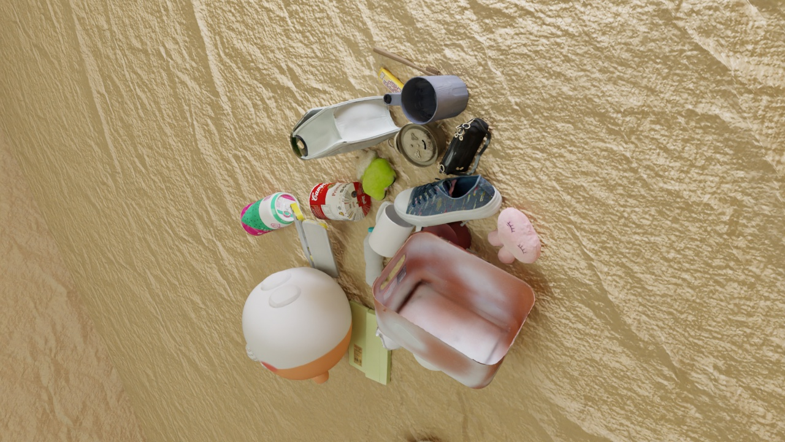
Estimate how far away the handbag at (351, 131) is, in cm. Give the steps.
Edge pixels: (290, 140), (391, 116)
True size ≈ 21.0 cm
Size in pixels = √((391 − 290)² + (140 − 116)²) = 104 px
Focal length ≈ 560 px
Distance from the camera = focal length × true size ÷ size in pixels = 560 × 21.0 ÷ 104 = 113.1 cm
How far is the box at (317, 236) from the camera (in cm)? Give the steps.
Edge pixels: (291, 203), (337, 277)
True size ≈ 20.9 cm
Size in pixels = √((337 − 291)² + (277 − 203)²) = 87 px
Distance from the camera = focal length × true size ÷ size in pixels = 560 × 20.9 ÷ 87 = 134.5 cm
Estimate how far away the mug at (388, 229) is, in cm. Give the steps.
Edge pixels: (399, 215), (372, 249)
True size ≈ 9.3 cm
Size in pixels = √((399 − 372)² + (249 − 215)²) = 43 px
Distance from the camera = focal length × true size ÷ size in pixels = 560 × 9.3 ÷ 43 = 121.1 cm
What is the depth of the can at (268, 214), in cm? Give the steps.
Edge pixels: (241, 224), (299, 203)
True size ≈ 16.0 cm
Size in pixels = √((299 − 241)² + (224 − 203)²) = 62 px
Distance from the camera = focal length × true size ÷ size in pixels = 560 × 16.0 ÷ 62 = 144.5 cm
